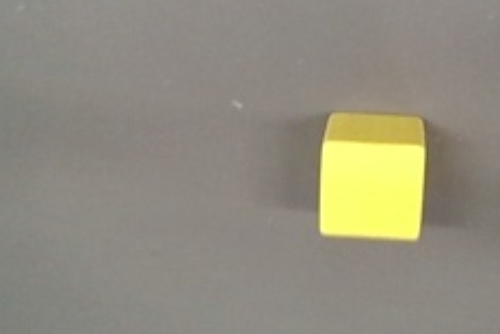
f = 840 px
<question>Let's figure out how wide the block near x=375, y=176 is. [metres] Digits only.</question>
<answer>0.051</answer>
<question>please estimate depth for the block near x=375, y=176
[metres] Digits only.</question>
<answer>0.404</answer>
